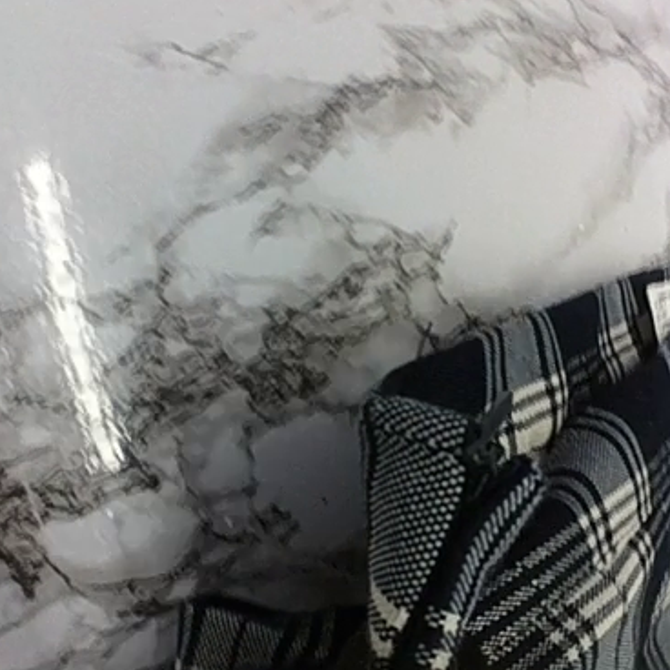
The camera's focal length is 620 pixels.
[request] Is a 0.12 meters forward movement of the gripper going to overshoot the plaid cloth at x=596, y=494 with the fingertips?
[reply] yes
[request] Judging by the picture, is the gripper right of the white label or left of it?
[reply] left
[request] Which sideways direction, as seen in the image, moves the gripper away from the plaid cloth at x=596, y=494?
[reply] left
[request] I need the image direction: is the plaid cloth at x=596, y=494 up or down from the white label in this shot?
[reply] down
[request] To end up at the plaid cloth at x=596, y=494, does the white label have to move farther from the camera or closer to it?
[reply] closer
